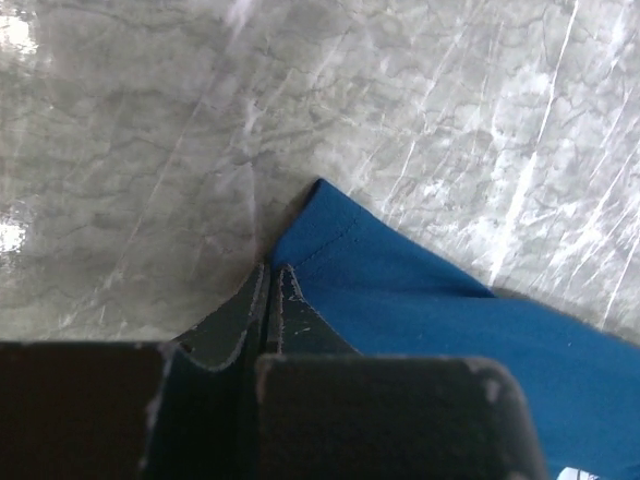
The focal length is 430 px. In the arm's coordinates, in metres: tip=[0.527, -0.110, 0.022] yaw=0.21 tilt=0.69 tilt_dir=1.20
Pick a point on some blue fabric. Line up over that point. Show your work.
Blue fabric: at (388, 295)
Going straight down, the gripper lands at: (269, 266)
Gap right in the picture ≈ 0.052 m
Gap up in the picture ≈ -0.021 m
Picture right, in the arm's axes = (cos(yaw), sin(yaw)) = (cos(0.21), sin(0.21)) = (0.978, 0.208)
Picture up, in the arm's axes = (-sin(yaw), cos(yaw)) = (-0.208, 0.978)
Move = gap right · picture right + gap up · picture up = 0.052 · (0.978, 0.208) + (-0.021) · (-0.208, 0.978) = (0.055, -0.010) m
Target = tip + move = (0.527, -0.110) + (0.055, -0.010) = (0.582, -0.120) m
Distance to move = √(0.055² + (-0.010)²) = 0.056 m
Lined up already (within 0.02 m)? 0.056 ≥ 0.02, so no
